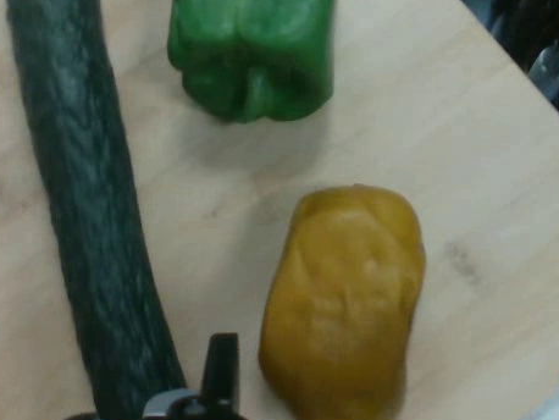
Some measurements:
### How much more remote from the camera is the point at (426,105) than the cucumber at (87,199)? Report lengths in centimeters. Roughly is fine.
5 cm

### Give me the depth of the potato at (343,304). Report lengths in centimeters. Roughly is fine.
26 cm

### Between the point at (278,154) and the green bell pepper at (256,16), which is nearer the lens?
The green bell pepper at (256,16)

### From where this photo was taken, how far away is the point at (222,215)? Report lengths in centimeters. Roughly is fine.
33 cm

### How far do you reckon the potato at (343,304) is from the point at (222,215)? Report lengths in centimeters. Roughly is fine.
9 cm

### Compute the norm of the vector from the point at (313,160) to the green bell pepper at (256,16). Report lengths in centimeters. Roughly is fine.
8 cm

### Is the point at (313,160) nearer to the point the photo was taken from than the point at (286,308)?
No

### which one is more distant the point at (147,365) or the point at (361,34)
The point at (361,34)

